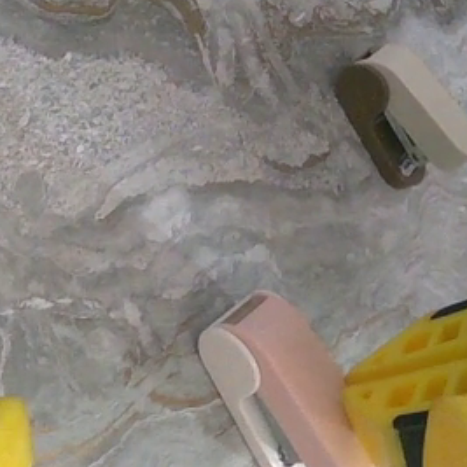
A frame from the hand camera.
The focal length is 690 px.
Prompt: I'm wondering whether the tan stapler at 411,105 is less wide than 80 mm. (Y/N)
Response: Y

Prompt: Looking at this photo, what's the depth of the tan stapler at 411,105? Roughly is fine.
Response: 295 mm

